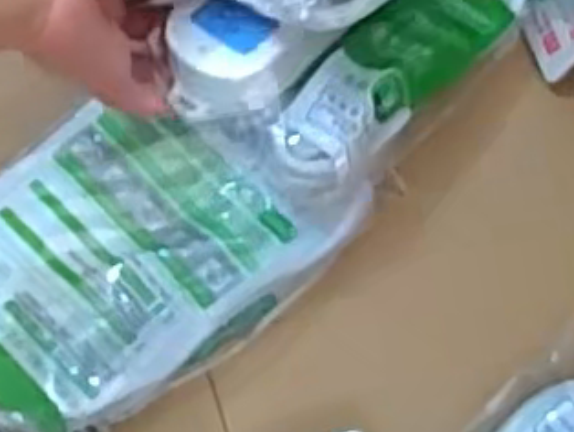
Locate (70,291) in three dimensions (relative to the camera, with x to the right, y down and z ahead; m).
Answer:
(-0.093, 0.033, 0.511)

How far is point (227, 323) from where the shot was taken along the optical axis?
1.750ft

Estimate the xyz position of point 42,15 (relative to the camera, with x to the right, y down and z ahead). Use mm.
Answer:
(-84, -69, 411)

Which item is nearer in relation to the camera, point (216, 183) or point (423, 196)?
point (216, 183)

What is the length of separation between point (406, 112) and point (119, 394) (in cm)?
17.3

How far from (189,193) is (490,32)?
155mm

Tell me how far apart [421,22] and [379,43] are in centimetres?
2.2

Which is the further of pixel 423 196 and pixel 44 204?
pixel 423 196

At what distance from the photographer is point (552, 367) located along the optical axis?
20.78 inches

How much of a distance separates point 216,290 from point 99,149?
83mm

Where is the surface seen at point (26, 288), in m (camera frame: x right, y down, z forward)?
(-0.113, 0.031, 0.515)

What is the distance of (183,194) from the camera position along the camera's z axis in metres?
0.54

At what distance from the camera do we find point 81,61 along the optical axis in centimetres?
44.8

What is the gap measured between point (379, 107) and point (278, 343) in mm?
132

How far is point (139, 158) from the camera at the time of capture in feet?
1.76

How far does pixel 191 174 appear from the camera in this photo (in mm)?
539

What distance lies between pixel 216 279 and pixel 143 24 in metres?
0.12

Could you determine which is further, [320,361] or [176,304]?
[320,361]

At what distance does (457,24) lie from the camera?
536 mm

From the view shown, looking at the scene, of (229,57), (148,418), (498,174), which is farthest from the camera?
(498,174)

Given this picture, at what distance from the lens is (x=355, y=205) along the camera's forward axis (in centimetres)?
53.7

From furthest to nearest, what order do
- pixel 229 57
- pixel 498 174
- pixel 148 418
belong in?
pixel 498 174, pixel 148 418, pixel 229 57

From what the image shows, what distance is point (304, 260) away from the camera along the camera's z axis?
0.54 meters
